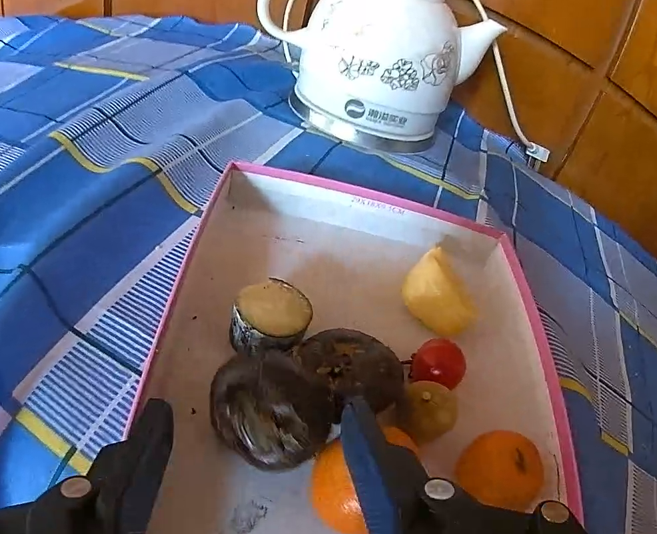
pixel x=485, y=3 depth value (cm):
41.1
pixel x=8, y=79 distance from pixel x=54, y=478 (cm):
47.1
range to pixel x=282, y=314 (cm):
16.9
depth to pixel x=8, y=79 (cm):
33.9
